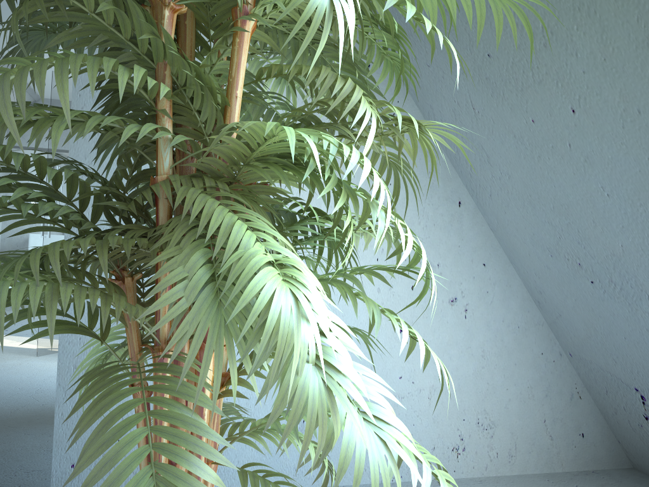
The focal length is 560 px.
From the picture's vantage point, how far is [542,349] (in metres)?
2.24

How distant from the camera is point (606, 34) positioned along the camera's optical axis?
123cm

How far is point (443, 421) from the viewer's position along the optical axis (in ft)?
6.99

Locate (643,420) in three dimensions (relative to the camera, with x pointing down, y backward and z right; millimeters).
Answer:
(645, -2053, 1165)

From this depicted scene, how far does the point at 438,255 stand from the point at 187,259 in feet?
5.24

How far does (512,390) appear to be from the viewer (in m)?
2.21

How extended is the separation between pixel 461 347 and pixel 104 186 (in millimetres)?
1652

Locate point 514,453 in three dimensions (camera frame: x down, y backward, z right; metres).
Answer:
(0.83, -2.21, 0.75)

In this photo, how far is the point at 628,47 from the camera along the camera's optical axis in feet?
3.95

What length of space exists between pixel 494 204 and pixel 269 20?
1376mm

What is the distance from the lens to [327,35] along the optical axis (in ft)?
1.92

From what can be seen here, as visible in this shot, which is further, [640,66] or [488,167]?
[488,167]

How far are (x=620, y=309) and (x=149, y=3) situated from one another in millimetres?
1631

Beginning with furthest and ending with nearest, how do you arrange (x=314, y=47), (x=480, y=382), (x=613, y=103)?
1. (x=480, y=382)
2. (x=613, y=103)
3. (x=314, y=47)

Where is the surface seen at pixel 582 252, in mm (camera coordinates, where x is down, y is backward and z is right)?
(27, -1771, 812)

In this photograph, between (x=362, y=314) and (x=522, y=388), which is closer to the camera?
(x=362, y=314)

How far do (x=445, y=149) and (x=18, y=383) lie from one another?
1667mm

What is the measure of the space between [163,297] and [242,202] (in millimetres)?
202

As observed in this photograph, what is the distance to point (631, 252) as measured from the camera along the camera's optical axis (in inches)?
62.1

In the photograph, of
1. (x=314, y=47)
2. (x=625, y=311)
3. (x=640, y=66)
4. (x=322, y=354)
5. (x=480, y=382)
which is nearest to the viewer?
(x=322, y=354)

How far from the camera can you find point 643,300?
1656 millimetres

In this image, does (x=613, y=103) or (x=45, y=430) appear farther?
(x=45, y=430)

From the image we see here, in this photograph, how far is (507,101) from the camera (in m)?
1.65
